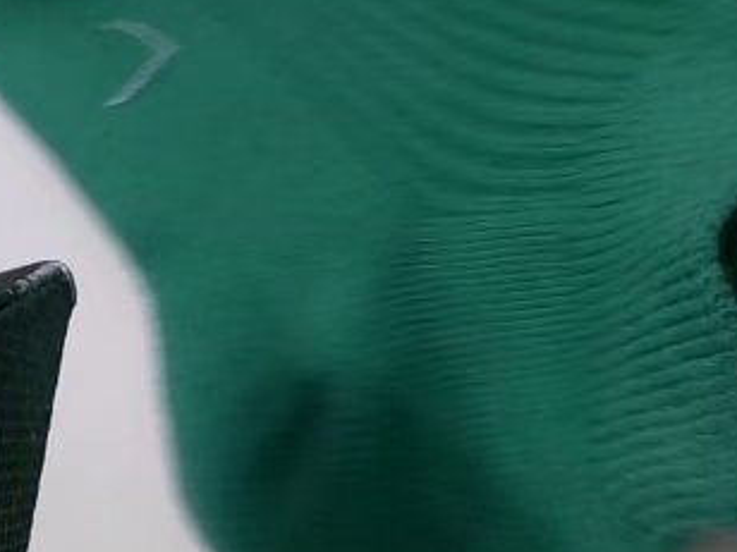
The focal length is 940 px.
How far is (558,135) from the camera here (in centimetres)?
10.4

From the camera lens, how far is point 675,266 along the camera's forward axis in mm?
87

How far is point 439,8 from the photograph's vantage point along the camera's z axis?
0.393 ft

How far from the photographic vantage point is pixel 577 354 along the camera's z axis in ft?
0.32

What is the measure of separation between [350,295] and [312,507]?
2.6cm

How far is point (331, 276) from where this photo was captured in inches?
4.75

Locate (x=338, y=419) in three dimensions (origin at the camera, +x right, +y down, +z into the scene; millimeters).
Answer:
(-4, 17, 113)

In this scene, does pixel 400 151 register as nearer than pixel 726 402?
No

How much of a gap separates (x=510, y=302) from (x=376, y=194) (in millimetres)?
26

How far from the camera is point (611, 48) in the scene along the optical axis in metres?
0.10

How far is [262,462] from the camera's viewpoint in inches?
4.61

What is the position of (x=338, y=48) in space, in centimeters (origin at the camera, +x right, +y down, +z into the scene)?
(-0.4, -3.3, 13.3)

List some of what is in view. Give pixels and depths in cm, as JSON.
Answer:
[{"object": "sock", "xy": [434, 225], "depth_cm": 11.4}]

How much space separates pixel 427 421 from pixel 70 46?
0.11 m

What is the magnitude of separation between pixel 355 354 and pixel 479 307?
0.02 meters

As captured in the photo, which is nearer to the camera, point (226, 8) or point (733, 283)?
point (733, 283)

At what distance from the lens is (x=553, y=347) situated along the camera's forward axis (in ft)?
0.33
